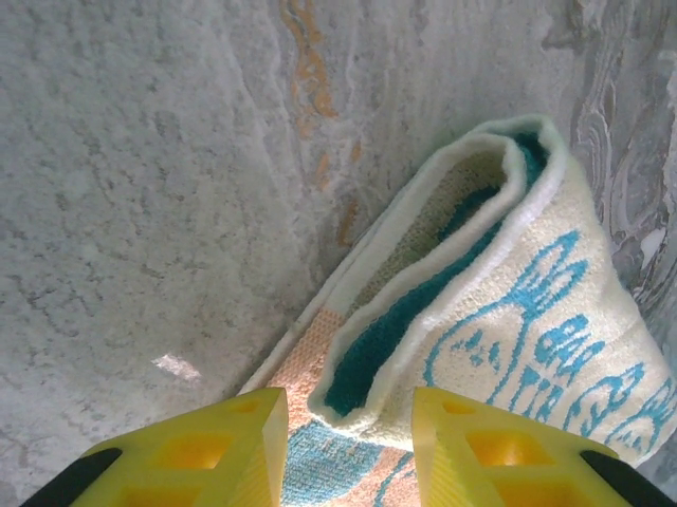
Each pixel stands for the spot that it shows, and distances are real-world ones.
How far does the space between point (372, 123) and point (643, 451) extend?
26.0cm

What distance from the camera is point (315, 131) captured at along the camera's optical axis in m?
0.091

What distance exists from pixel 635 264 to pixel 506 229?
0.459ft

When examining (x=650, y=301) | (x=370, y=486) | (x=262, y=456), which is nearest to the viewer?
(x=262, y=456)

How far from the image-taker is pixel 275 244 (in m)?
0.098

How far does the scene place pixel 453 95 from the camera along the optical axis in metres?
0.104

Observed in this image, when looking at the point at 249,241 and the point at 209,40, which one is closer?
the point at 209,40

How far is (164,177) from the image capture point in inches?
3.14

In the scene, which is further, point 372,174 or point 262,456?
point 372,174

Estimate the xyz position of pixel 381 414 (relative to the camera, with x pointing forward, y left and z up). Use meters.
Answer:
(0.101, -0.009, -0.039)

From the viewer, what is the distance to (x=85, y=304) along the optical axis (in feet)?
0.271

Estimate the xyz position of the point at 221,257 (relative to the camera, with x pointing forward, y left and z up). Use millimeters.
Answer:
(92, 27, -1)

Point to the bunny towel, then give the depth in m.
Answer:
(508, 317), 0.120 m

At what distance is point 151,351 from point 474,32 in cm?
10.7

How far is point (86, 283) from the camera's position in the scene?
8.1 centimetres

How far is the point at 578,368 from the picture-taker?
16.7cm

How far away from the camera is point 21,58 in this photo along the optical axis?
6.3 centimetres

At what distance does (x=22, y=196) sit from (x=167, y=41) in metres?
0.036
